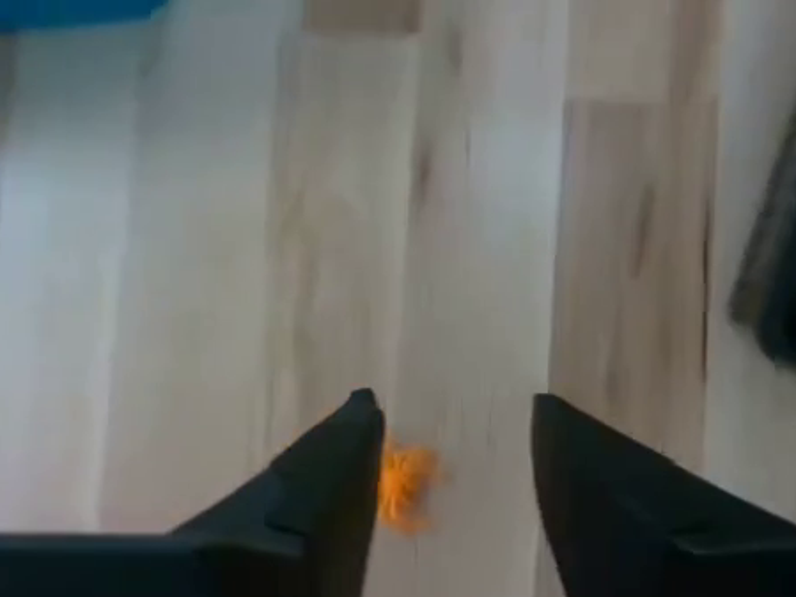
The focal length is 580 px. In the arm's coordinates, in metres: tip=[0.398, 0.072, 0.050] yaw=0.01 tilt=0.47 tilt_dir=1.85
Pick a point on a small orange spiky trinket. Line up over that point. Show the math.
Small orange spiky trinket: at (408, 461)
Going straight down, the gripper lands at: (473, 409)
Gap right in the image ~ -0.018 m
Gap up in the image ~ -0.015 m
Image right, in the arm's axes = (cos(yaw), sin(yaw)) = (cos(0.01), sin(0.01)) = (1.000, 0.010)
Image up, in the arm's axes = (-sin(yaw), cos(yaw)) = (-0.010, 1.000)
Move = gap right * image right + gap up * image up = -0.018 * (1.000, 0.010) + (-0.015) * (-0.010, 1.000) = (-0.018, -0.015) m
New position = tip + move = (0.398, 0.072) + (-0.018, -0.015) = (0.380, 0.057) m
Length of the move = sqrt((-0.018)**2 + (-0.015)**2) = 0.023 m
Already lined up (within 0.02 m)? 0.023 >= 0.02, so no
